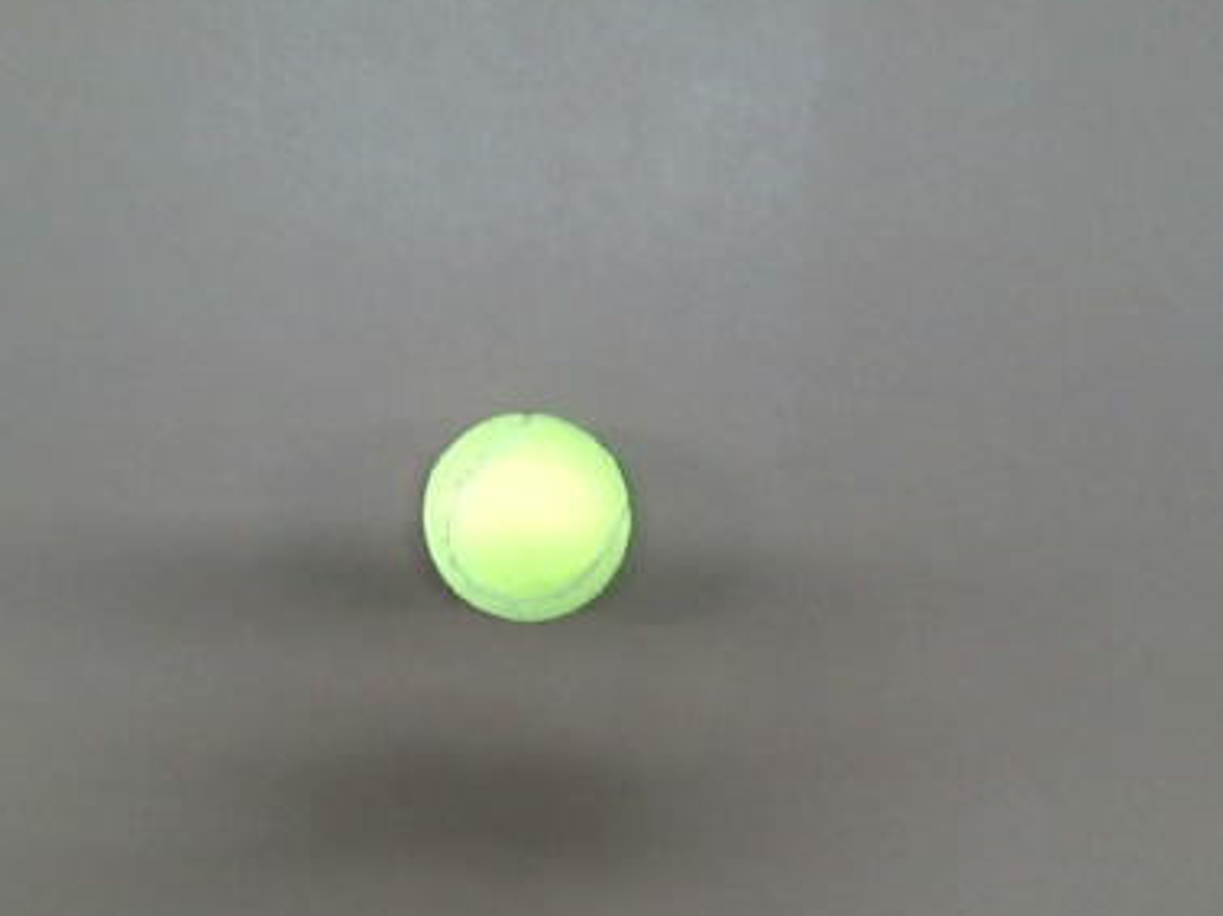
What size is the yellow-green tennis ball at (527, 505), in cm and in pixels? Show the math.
True size: about 6.4 cm
Endpoints: (527, 415), (527, 619)
Size in the image = 619 - 415 = 204 px
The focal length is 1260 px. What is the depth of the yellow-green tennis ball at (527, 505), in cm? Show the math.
Distance from the camera = focal length * true size / size in the image = 1260 * 6.4 / 204 = 39.5 cm
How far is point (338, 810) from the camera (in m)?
0.447
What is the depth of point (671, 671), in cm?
44.2
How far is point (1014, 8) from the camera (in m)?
0.405
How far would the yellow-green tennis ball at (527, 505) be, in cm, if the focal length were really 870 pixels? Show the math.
Distance from the camera = focal length * true size / size in the image = 870 * 6.4 / 204 = 27.3 cm
